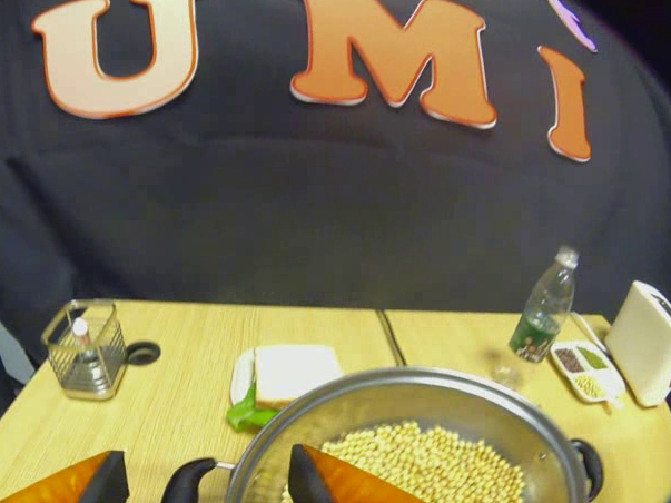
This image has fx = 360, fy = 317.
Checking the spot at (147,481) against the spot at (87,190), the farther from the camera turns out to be the spot at (87,190).
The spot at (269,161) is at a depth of 581 millimetres.
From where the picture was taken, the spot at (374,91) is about 529 millimetres away.
